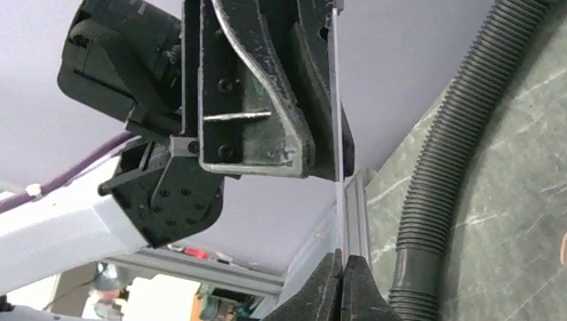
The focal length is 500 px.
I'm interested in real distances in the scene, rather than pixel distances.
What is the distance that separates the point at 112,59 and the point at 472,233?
31.1 centimetres

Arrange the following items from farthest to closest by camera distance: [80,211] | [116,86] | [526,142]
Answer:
1. [526,142]
2. [80,211]
3. [116,86]

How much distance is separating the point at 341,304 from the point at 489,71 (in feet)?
1.267

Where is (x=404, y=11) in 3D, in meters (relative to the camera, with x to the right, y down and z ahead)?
(0.127, -0.155, 0.518)

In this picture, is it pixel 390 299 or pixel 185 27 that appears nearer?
pixel 185 27

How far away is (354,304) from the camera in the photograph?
9.6 centimetres

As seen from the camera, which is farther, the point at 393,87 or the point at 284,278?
the point at 284,278

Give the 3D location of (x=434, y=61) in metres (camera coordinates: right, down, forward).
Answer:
(0.171, -0.113, 0.551)

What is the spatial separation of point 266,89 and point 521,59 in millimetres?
325

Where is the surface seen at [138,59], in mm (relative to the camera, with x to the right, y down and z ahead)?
(-81, -57, 305)

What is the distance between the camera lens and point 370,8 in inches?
20.49

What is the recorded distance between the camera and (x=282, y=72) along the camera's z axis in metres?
0.203

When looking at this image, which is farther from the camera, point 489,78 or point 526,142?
point 489,78

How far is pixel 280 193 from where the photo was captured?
2.464 ft

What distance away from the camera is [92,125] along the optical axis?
69.7cm

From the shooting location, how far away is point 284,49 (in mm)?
226

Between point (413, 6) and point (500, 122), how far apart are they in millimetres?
161

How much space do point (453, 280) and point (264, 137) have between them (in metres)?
0.293

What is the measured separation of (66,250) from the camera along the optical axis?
0.368 meters

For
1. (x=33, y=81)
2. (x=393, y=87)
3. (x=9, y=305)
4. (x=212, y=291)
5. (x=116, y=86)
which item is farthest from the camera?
(x=212, y=291)

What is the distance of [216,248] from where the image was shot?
85.1 centimetres

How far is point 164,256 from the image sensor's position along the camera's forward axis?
2.709 feet
